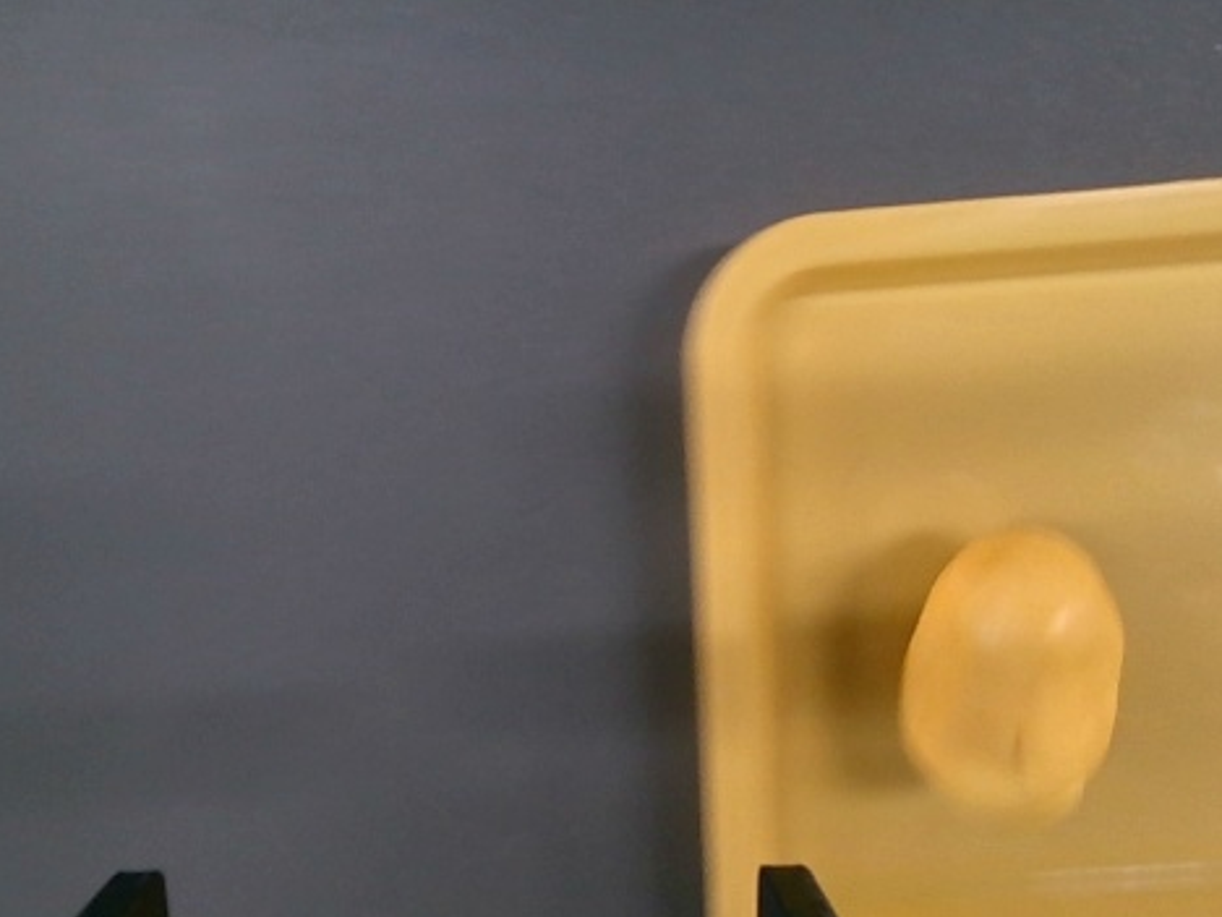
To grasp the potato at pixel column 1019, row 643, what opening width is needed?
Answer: My estimate is 6.2 centimetres.
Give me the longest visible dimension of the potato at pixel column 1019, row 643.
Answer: It's 8.9 centimetres long.
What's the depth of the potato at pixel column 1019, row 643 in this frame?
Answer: 29.6 centimetres or so.
